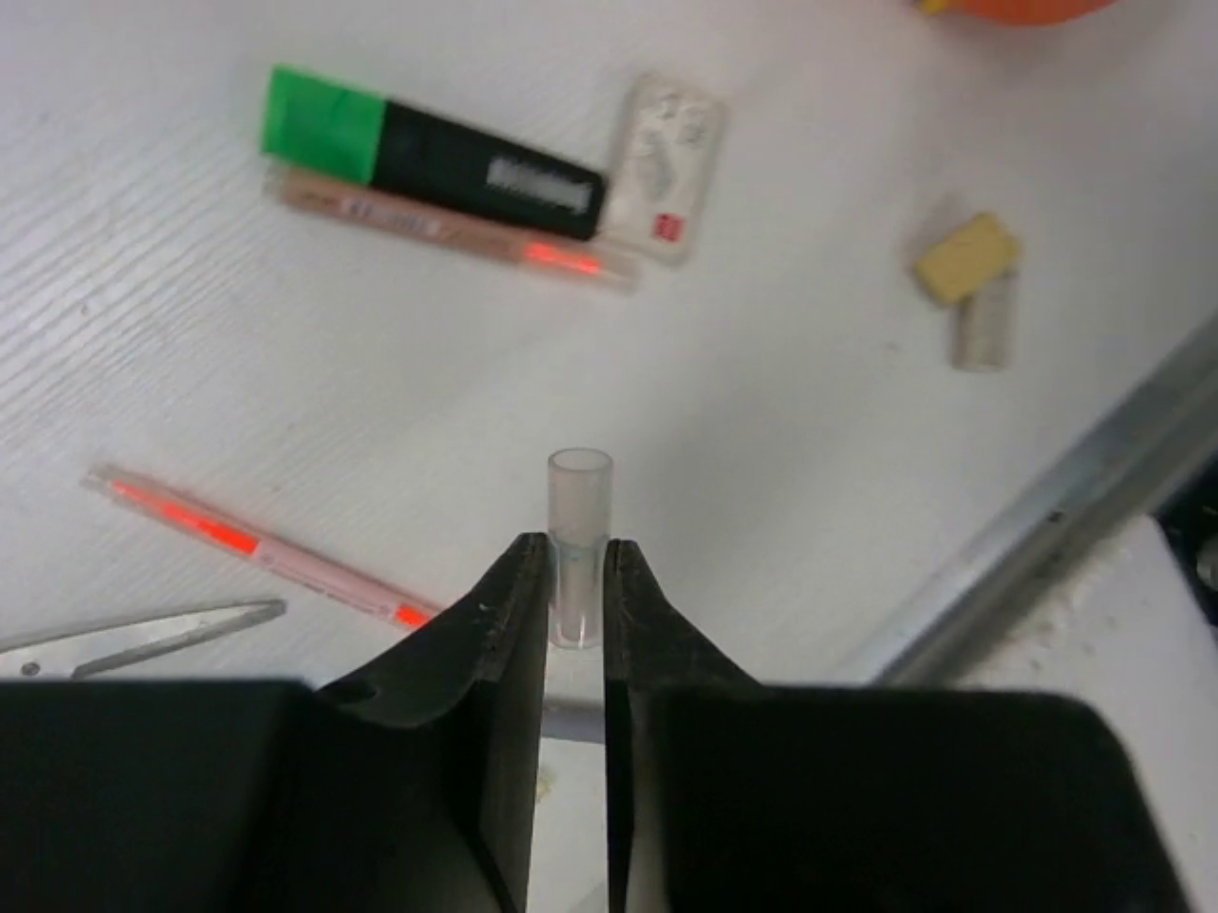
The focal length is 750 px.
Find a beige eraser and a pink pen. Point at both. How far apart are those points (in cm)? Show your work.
Beige eraser: pixel (965, 261), depth ≈ 27.8 cm
Pink pen: pixel (158, 503), depth ≈ 22.7 cm
Offset across the image ≈ 28.8 cm
Depth offset = 27.8 − 22.7 = 5.1 cm
Distance = √(offset across the image² + depth offset²) = √(28.8² + 5.1²) = 29.2 cm
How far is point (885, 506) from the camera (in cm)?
30.3
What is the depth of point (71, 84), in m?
0.21
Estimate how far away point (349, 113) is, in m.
0.21
